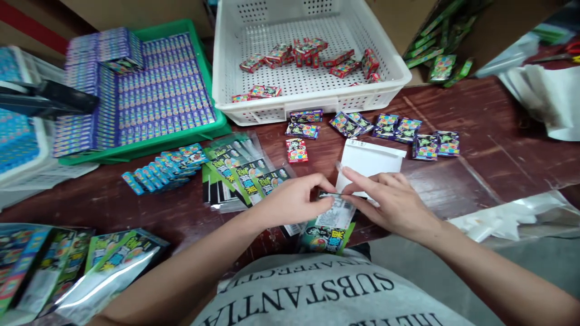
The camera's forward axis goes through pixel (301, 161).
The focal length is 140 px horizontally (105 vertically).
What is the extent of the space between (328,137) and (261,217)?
293 mm

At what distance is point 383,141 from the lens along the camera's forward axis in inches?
14.44

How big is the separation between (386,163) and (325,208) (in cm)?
22.4

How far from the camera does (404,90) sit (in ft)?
1.34

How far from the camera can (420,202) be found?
182mm

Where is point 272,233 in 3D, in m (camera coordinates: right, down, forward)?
(-0.062, 0.208, 0.313)

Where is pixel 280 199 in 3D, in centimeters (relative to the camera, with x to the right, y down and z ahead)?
(-2.6, 6.5, 18.4)

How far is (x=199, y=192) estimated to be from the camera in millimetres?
353

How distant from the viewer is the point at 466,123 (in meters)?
0.37

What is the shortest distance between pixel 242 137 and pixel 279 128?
103mm

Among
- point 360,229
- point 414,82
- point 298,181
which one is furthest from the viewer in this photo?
point 414,82

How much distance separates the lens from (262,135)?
1.279 feet

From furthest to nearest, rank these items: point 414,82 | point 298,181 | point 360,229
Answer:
point 414,82 > point 360,229 > point 298,181

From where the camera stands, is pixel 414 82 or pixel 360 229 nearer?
pixel 360 229

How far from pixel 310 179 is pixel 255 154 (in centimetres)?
21.0

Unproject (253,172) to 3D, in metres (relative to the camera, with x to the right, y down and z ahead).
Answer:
(-0.114, 0.034, 0.349)

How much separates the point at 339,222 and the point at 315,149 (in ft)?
0.72

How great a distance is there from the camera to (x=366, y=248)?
388 millimetres

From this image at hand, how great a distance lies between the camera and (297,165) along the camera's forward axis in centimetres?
35.4

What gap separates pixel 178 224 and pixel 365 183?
1.381ft

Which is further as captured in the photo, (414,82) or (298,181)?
(414,82)

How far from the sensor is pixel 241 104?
299 millimetres

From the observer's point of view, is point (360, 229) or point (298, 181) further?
point (360, 229)
